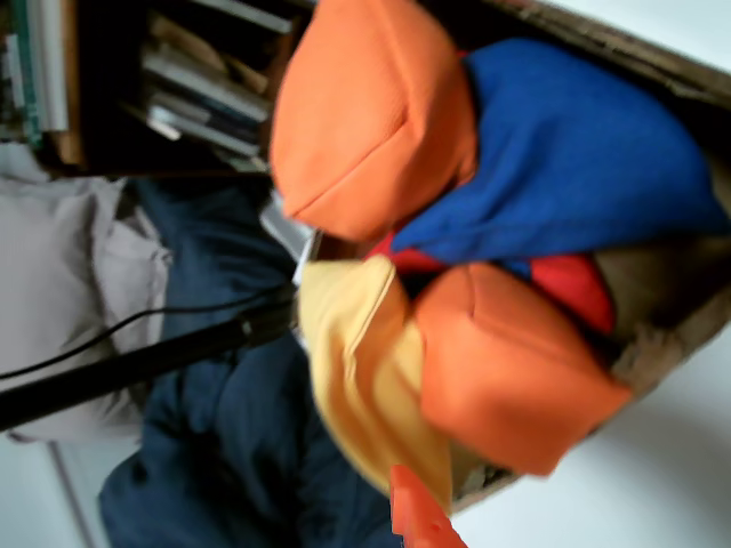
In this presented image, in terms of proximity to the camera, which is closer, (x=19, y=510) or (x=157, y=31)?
(x=157, y=31)

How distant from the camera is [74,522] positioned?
2.879 feet

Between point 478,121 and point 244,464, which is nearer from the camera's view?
point 478,121

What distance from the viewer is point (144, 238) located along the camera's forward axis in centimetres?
69.2

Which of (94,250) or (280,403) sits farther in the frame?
(94,250)

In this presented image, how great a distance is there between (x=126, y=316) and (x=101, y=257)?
0.123 m

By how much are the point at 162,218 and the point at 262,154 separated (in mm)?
196

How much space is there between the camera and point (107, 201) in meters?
0.739

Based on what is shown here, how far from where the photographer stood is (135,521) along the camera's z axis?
51.9 cm

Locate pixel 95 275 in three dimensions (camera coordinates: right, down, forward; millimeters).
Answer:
(-498, -7, 739)

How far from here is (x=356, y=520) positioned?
41.3cm

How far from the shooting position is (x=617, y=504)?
0.224m

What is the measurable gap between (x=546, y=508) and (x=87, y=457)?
1.038 meters

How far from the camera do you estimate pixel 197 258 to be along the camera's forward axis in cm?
61.0

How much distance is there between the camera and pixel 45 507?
0.867 meters

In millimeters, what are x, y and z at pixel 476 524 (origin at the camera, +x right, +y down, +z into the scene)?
(86, 185, 301)

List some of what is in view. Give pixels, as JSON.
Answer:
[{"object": "blue bag", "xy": [571, 150]}]

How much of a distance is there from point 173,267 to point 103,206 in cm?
22.6
